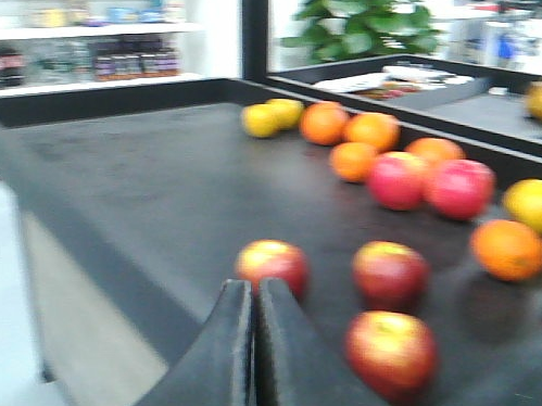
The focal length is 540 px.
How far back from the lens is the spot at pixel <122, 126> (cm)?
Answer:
Depth: 126.4 cm.
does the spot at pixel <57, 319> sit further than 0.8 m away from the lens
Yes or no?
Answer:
yes
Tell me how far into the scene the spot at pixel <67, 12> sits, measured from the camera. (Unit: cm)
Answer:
288.5 cm from the camera.
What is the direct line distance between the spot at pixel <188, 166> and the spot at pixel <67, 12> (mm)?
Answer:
That's roughly 2302 mm.
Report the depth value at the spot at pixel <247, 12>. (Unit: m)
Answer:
Looks like 1.455 m.
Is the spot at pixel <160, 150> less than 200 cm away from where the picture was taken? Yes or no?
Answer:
yes
